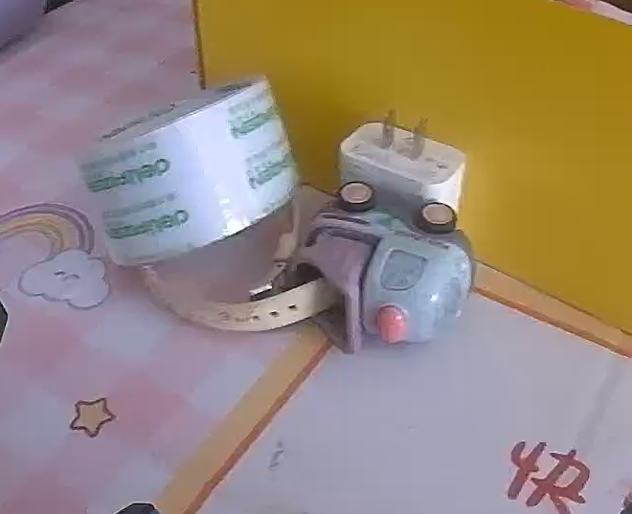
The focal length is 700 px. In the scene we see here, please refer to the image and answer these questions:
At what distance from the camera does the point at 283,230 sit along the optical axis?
0.282m

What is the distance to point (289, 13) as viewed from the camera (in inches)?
10.94

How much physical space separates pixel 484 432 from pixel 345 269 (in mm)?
72

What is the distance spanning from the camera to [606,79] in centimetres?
21.0

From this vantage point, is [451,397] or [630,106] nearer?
[630,106]

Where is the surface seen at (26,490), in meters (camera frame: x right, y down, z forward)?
(-0.099, 0.076, 0.219)

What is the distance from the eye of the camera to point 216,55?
322mm

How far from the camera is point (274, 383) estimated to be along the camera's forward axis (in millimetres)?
249

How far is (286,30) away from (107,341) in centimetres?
14.3

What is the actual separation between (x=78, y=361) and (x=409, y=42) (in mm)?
169

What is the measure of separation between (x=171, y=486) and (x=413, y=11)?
7.11 inches

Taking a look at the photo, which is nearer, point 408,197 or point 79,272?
point 408,197

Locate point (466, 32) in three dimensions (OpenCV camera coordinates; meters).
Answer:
(0.050, -0.078, 0.232)

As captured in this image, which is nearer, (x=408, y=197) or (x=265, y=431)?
(x=265, y=431)

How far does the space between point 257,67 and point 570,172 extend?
0.144m

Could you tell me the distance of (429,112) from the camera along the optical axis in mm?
263

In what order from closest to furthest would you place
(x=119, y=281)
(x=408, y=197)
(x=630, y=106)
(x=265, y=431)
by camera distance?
(x=630, y=106)
(x=265, y=431)
(x=408, y=197)
(x=119, y=281)

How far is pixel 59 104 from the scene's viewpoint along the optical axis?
1.329 feet

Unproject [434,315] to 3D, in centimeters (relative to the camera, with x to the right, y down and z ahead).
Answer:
(4.0, 2.0, 24.2)

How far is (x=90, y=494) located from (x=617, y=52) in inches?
8.62

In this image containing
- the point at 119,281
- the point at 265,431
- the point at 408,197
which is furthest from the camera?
the point at 119,281

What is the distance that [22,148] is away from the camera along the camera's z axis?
1.224 feet

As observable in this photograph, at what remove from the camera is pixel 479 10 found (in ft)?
0.738
